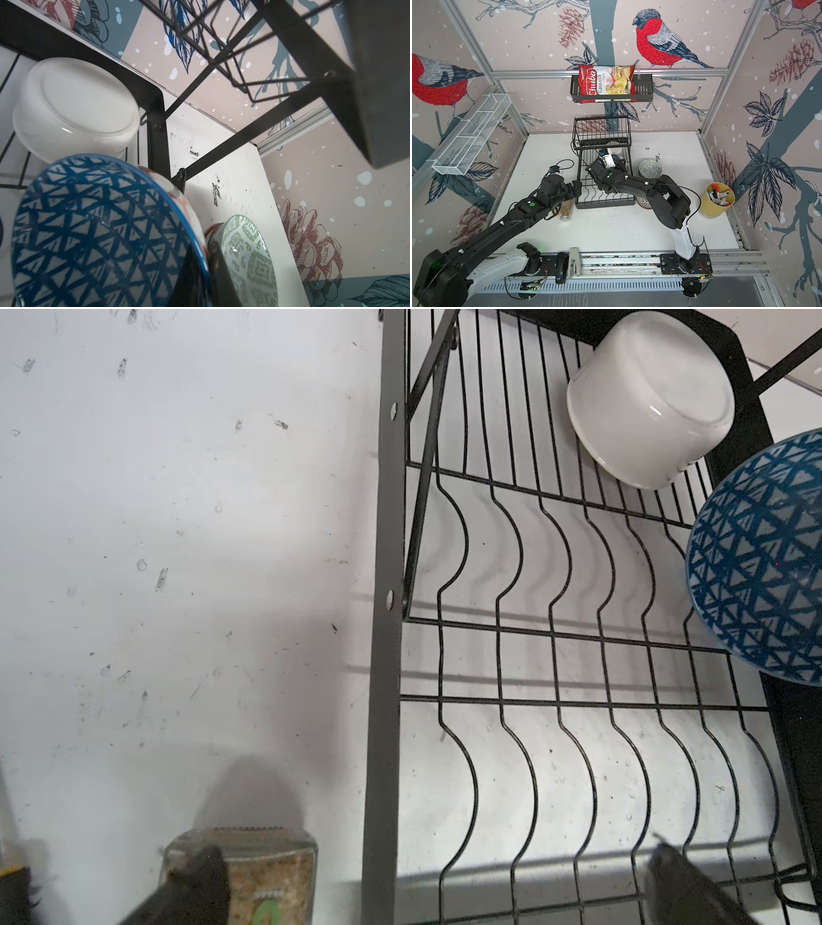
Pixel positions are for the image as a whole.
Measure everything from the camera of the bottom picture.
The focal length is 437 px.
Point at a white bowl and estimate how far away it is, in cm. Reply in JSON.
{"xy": [649, 397], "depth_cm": 26.8}
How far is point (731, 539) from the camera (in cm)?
24.2
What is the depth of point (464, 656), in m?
0.250
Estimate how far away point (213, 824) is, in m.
0.188
